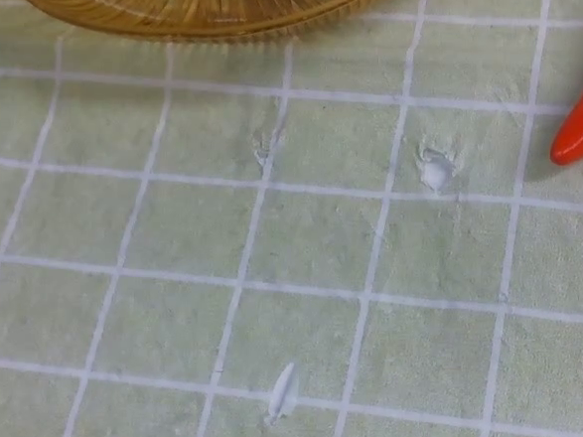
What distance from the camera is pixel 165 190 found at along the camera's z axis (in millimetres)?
369

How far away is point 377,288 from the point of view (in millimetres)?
326

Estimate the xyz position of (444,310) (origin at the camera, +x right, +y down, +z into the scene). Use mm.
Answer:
(54, 33, 316)

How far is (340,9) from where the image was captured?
1.098ft

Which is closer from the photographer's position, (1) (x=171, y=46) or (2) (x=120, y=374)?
(2) (x=120, y=374)

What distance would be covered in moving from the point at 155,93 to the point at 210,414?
14.0cm

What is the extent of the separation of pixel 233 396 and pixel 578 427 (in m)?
0.122

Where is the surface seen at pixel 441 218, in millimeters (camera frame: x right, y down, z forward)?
(55, 0, 331)

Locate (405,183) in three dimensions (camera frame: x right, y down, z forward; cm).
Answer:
(4.3, -1.4, 34.1)

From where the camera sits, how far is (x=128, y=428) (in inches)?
13.01

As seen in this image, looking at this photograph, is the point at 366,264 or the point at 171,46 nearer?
the point at 366,264

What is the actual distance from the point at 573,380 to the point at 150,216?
175 millimetres

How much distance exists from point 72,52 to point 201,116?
0.229ft

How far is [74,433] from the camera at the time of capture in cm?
33.5

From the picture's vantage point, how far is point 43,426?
340 millimetres

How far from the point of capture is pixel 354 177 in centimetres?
34.9

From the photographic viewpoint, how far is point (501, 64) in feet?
1.148

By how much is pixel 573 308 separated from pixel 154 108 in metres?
0.190

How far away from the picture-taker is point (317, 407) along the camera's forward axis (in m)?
0.315

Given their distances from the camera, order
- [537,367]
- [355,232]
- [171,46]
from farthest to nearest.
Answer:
[171,46] → [355,232] → [537,367]

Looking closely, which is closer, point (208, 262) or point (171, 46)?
point (208, 262)

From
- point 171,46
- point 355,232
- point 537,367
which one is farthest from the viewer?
point 171,46

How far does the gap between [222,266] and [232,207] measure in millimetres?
25
